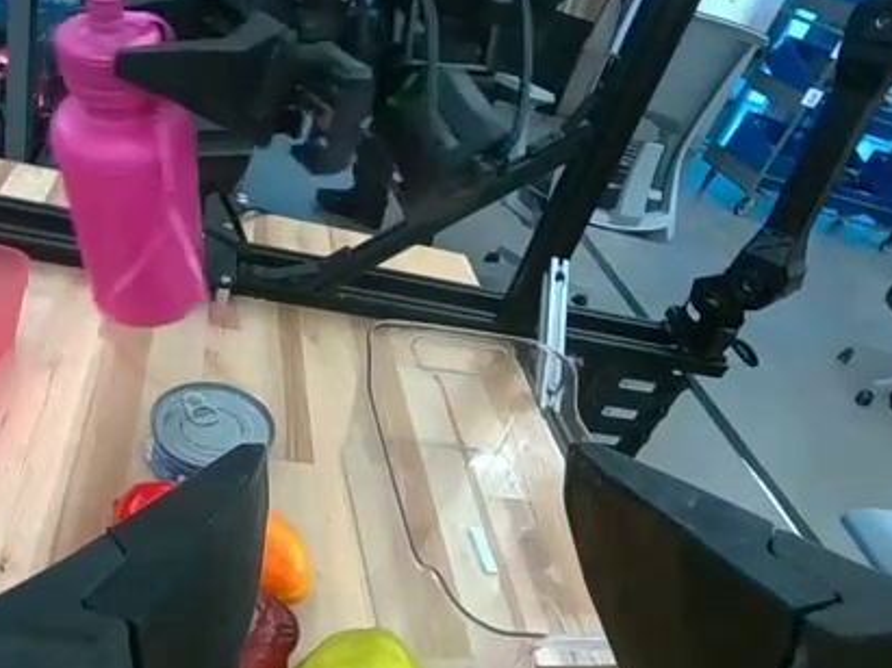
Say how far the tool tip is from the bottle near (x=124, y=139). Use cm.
29.0 centimeters
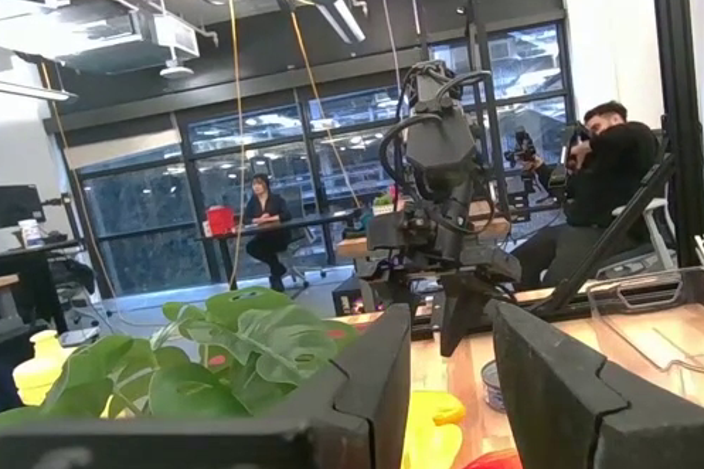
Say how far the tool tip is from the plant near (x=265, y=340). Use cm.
15.1 centimeters
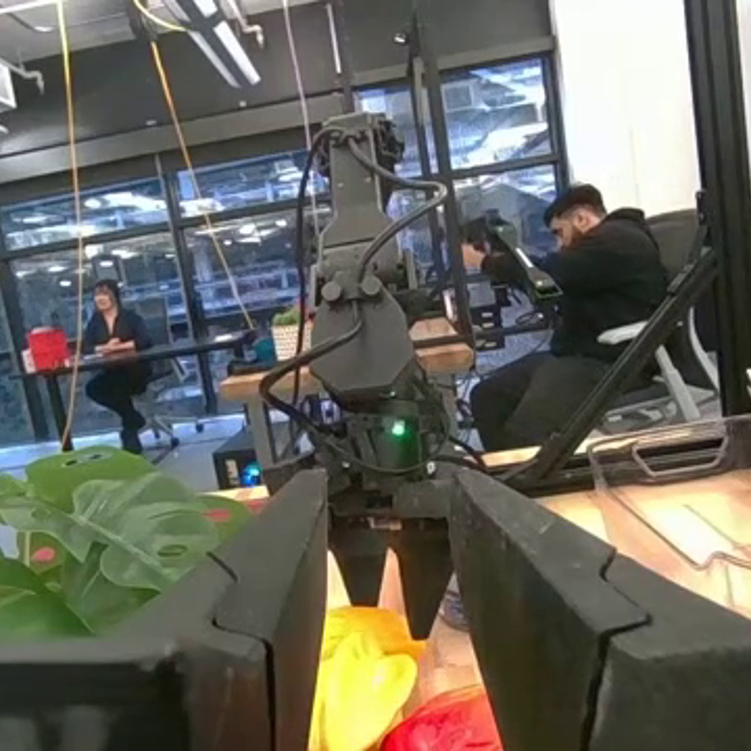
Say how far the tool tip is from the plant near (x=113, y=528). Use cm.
15.0 centimeters
